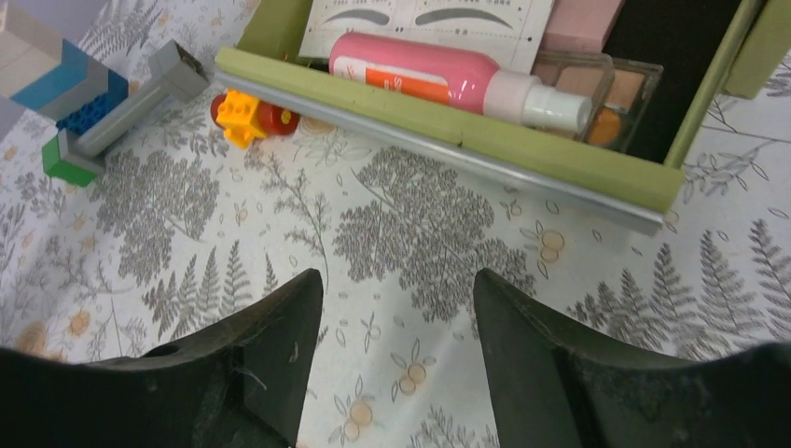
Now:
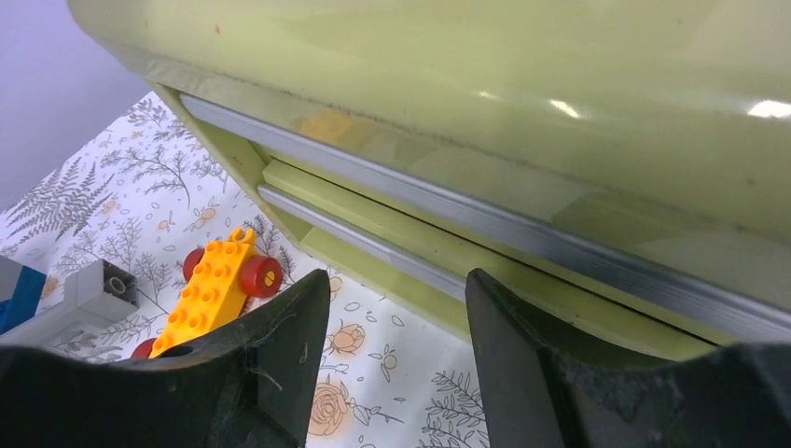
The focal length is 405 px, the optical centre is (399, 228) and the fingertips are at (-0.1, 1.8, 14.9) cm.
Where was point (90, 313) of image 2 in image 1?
[174, 85]
